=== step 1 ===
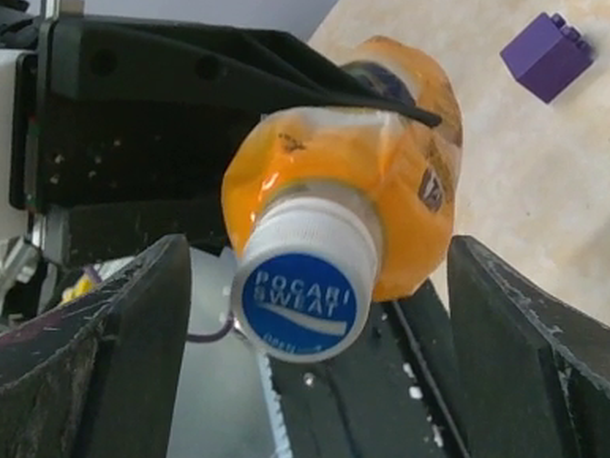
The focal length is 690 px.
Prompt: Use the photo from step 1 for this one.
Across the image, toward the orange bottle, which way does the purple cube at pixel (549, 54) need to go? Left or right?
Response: left

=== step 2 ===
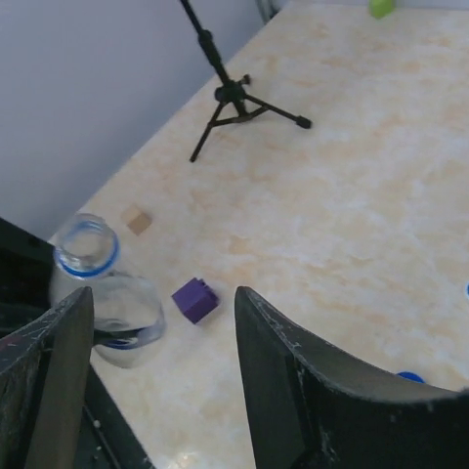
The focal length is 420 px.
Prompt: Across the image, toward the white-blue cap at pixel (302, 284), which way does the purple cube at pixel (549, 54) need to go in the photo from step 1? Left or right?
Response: left

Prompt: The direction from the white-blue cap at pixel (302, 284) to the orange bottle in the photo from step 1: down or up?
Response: up

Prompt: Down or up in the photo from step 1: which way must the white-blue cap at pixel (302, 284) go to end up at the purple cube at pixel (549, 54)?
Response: up

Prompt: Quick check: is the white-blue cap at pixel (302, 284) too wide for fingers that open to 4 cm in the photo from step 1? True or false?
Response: false

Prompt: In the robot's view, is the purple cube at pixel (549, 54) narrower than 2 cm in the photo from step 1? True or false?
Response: false

